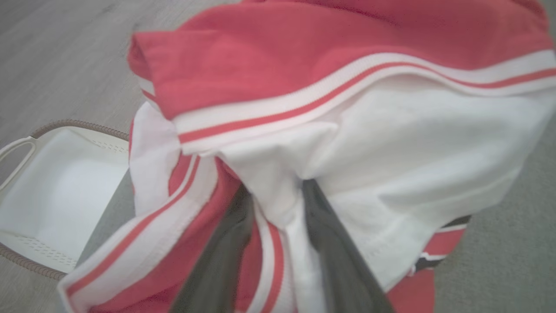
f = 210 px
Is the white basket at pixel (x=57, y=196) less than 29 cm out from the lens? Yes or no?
No
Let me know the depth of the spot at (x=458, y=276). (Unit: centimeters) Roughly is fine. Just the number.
12
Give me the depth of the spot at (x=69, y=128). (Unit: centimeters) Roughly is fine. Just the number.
39
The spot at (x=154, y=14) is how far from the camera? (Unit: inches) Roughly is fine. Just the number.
30
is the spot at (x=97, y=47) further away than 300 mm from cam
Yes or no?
Yes
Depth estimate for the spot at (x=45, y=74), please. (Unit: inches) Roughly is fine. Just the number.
24
